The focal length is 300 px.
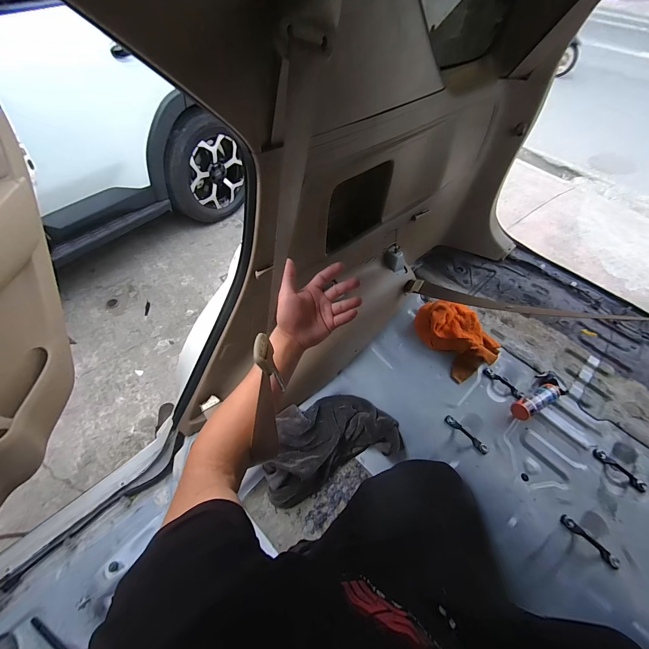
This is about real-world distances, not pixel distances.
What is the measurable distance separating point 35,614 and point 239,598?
86.5cm

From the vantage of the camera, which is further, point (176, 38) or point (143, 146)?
point (143, 146)

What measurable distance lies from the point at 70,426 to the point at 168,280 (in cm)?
95.5

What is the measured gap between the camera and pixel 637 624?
599mm

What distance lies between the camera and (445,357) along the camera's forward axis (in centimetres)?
91.1

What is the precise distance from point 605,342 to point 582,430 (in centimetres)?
35.6

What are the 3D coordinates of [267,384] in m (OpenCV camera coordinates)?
(-0.080, 0.084, 0.416)

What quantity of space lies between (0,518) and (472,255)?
213.6 cm

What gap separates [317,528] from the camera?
2.446 feet

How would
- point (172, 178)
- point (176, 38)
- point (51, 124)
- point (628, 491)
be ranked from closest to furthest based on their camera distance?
point (176, 38), point (628, 491), point (51, 124), point (172, 178)

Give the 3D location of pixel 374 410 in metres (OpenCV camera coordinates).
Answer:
(0.141, 0.245, 0.844)

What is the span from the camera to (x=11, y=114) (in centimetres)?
119.3

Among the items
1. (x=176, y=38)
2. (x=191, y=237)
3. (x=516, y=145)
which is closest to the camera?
(x=176, y=38)

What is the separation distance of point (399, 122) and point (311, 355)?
0.580m

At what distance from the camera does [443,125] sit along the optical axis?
70.1 centimetres

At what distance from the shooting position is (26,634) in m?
0.670

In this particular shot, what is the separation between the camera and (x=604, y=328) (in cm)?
101.2

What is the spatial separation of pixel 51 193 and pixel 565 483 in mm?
2223

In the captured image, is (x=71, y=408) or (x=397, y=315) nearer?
(x=397, y=315)

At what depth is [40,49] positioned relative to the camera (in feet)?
3.940

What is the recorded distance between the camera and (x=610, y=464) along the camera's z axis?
2.477ft

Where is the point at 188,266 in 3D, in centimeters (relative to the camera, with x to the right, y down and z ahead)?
(-92.5, -39.6, 202.1)

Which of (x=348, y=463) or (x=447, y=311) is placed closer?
(x=348, y=463)
